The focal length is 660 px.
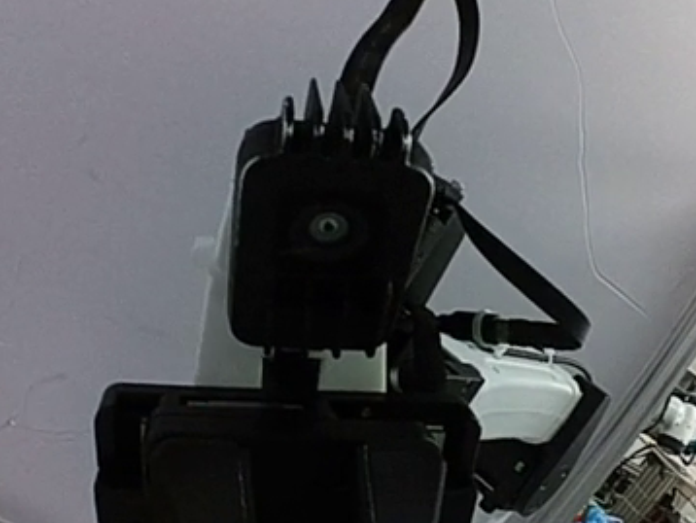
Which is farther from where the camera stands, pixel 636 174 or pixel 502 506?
pixel 636 174

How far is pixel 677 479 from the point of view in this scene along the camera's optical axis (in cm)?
244.7

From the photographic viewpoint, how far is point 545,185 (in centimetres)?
61.9

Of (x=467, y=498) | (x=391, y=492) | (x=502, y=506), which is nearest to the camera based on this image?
(x=391, y=492)

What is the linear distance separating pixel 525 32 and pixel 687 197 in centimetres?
25.6

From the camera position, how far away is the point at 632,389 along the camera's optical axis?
0.697m

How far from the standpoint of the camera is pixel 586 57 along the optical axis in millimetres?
589

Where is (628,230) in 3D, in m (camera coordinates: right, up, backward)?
(0.291, 0.036, -0.647)

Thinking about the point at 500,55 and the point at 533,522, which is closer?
the point at 500,55

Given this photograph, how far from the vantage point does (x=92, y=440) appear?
24.91 inches

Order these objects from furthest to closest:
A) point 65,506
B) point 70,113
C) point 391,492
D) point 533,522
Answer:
1. point 533,522
2. point 65,506
3. point 70,113
4. point 391,492

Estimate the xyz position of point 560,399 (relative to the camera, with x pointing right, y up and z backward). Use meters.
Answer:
(0.145, -0.094, -0.429)

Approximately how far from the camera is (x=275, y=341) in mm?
137

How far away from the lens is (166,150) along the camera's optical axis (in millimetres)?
572

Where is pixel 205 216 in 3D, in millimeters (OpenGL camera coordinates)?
(-130, 41, -593)

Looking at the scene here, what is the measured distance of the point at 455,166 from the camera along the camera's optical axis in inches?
23.64

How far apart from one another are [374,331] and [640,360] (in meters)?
0.645

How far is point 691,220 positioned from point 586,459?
302mm

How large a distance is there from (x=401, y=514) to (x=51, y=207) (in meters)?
0.533

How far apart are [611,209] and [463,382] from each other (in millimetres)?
397

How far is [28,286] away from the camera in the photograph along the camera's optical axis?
587mm

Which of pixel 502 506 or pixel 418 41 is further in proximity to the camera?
pixel 418 41

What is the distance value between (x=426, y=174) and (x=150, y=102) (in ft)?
1.622
